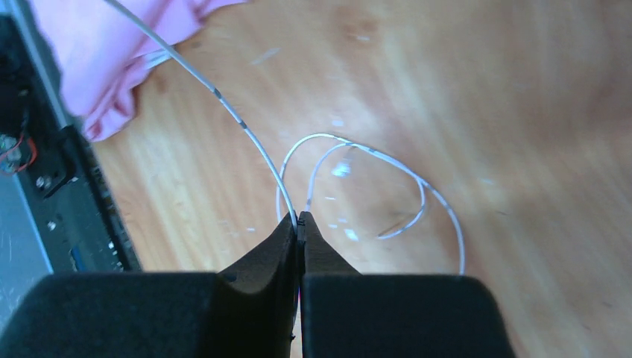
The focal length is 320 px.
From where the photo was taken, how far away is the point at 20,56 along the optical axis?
0.345m

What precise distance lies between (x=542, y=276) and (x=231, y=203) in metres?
0.200

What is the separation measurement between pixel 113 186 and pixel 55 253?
0.138 metres

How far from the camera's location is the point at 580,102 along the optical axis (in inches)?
5.76

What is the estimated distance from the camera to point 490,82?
0.161 m

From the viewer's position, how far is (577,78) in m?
0.146

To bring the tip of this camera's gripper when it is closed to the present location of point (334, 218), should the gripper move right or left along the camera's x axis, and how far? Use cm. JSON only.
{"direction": "right", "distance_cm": 2.0}

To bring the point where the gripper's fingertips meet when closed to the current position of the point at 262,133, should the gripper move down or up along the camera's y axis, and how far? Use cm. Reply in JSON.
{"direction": "up", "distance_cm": 5.0}

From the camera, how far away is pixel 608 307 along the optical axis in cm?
15.0

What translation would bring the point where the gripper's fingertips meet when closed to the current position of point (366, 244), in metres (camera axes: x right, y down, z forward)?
(0.039, 0.022, 0.051)

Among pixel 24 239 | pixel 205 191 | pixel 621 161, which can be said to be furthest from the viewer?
pixel 24 239

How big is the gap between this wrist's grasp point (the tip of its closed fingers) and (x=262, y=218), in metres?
0.091

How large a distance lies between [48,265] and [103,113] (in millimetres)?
224

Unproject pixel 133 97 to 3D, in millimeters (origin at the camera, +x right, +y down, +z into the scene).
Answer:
(-158, -70, 280)

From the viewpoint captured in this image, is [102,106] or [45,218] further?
[45,218]

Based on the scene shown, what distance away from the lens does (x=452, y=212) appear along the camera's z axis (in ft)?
0.577

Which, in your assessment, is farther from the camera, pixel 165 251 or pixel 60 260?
pixel 60 260

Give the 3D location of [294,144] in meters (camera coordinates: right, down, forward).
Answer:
(-0.013, -0.022, 0.215)

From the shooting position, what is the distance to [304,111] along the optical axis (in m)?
0.209

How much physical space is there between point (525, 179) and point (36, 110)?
447 mm

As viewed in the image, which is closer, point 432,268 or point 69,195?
point 432,268

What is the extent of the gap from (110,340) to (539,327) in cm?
20.1

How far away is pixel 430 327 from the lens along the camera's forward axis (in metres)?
0.030

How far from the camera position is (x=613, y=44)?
0.139 metres

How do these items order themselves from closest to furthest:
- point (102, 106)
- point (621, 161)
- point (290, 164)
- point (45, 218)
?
point (621, 161)
point (290, 164)
point (102, 106)
point (45, 218)

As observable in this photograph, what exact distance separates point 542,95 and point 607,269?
0.087m

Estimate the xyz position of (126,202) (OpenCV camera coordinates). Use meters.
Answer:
(-0.177, 0.024, 0.302)
